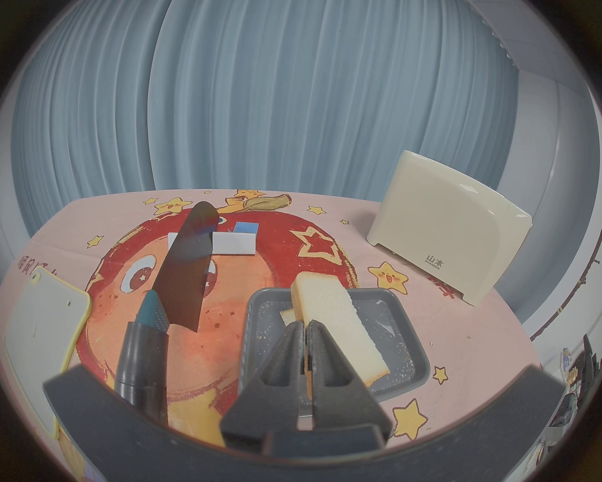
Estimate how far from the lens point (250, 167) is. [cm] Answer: 81.1
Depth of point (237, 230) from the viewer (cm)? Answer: 24.5
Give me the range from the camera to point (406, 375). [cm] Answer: 9.9
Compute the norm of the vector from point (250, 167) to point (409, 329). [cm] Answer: 91.2
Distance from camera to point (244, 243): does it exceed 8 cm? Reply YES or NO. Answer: YES
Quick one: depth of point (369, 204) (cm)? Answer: 43.8
